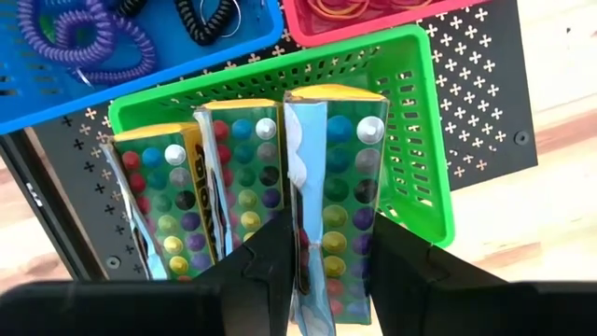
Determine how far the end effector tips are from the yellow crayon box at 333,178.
~3.7 cm

